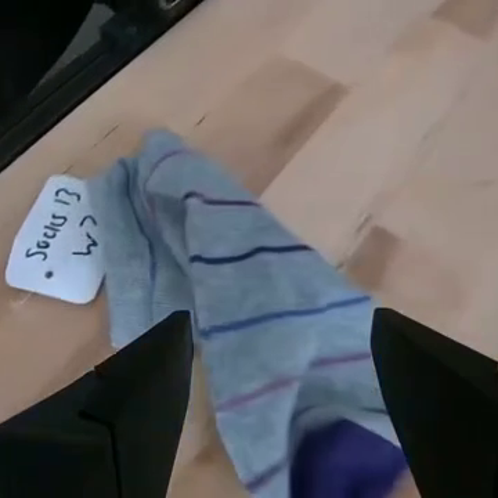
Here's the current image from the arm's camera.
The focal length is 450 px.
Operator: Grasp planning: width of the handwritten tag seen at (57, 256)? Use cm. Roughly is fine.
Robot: around 4 cm
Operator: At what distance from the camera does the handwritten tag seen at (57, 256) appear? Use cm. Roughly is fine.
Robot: around 18 cm
